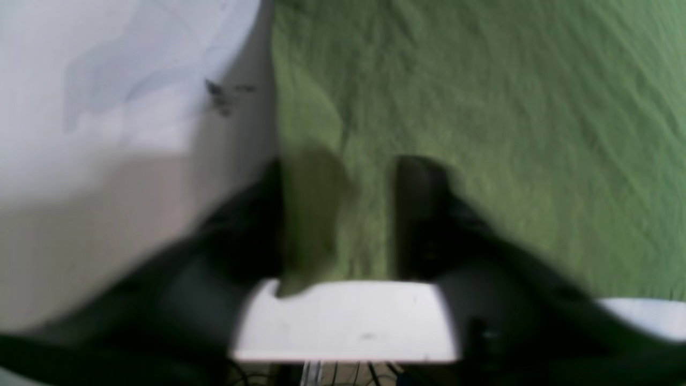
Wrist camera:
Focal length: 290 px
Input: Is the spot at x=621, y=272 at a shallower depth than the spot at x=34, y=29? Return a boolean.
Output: false
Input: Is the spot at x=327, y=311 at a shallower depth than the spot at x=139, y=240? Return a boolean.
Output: false
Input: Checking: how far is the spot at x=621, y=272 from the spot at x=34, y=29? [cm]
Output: 31.7 centimeters
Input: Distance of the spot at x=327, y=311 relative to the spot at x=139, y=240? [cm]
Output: 7.6 centimeters
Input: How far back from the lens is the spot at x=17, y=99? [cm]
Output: 9.1 centimeters
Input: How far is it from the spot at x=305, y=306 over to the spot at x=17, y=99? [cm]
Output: 12.1 centimeters
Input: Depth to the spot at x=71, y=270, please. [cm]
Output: 9.4 centimeters
